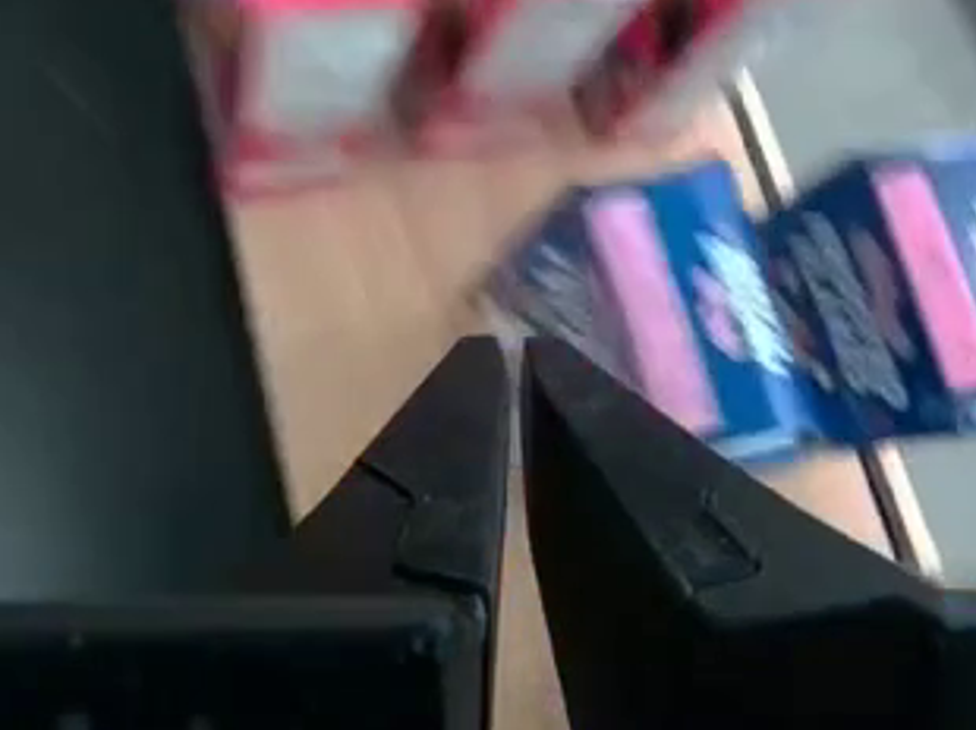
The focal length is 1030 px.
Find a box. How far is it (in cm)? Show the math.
Location: (905, 269)
Edges: (863, 160), (967, 430)
Size in the image = √((967 - 863)² + (430 - 160)²) = 289 px
Actual size ≈ 6.9 cm
Distance from the camera = focal length × actual size / size in the image = 1030 × 6.9 / 289 = 24.6 cm
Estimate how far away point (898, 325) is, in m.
0.254
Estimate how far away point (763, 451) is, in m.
0.221
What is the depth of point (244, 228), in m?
0.342
